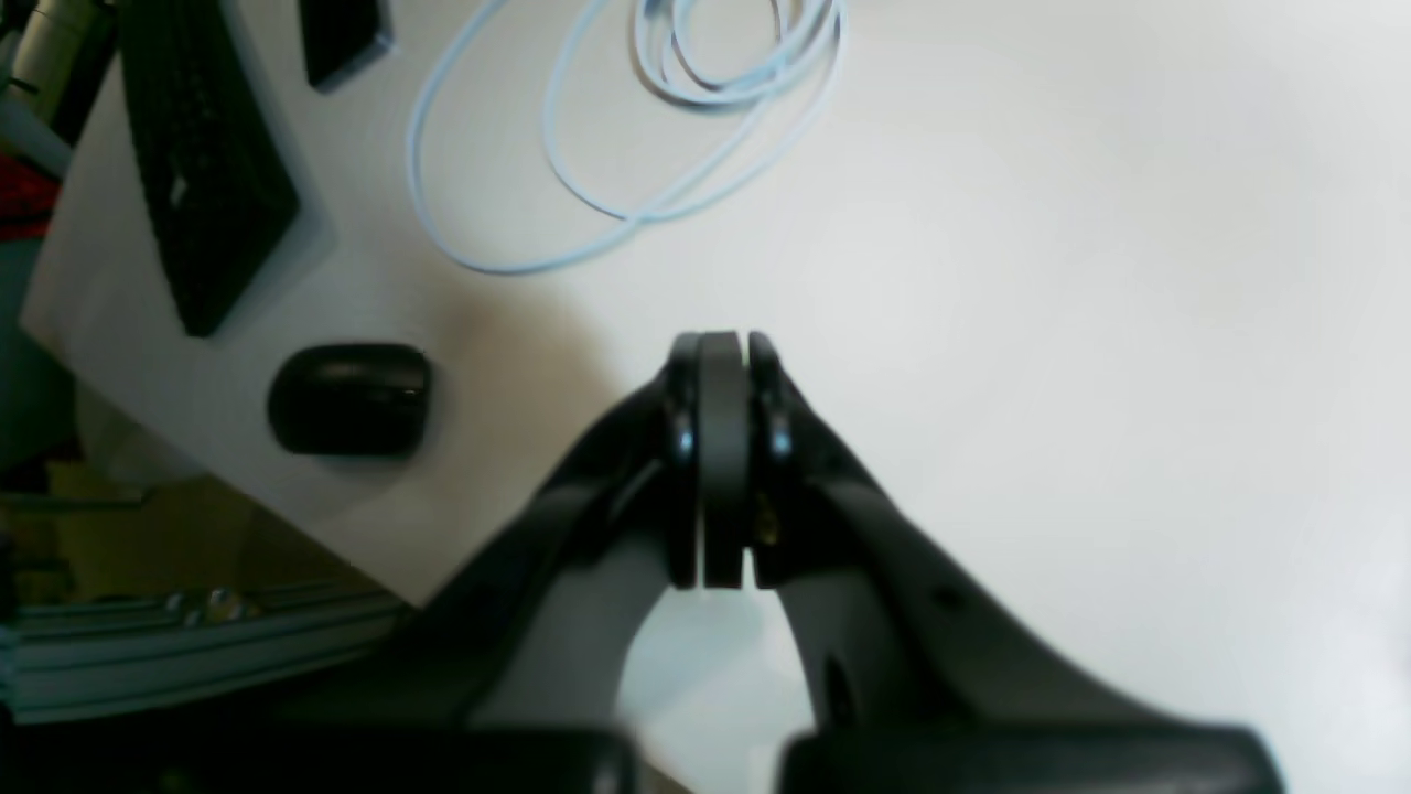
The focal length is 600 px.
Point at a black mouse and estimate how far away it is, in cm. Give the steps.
Pixel: (349, 398)
Edge pixels: (346, 456), (352, 344)
Size in pixels = sqrt((352 - 346)^2 + (456 - 344)^2) = 112 px
True size: about 6.2 cm
Depth = focal length * true size / size in pixels = 600 * 6.2 / 112 = 33.2 cm
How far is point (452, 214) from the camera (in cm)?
37.3
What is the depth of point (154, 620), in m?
0.453
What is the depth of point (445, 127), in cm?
39.3
